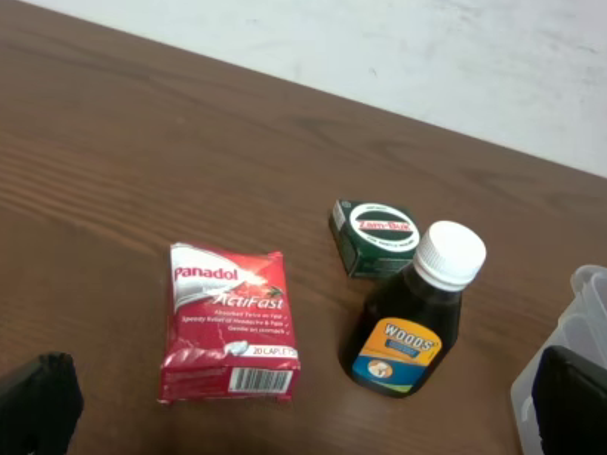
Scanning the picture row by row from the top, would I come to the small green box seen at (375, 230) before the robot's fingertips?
Yes.
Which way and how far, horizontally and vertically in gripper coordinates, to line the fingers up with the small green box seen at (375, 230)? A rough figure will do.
6 centimetres right, 10 centimetres down.
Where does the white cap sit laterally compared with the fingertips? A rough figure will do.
7 centimetres right.
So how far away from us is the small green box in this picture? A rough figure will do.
36 centimetres.
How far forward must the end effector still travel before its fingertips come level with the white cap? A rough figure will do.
12 centimetres.
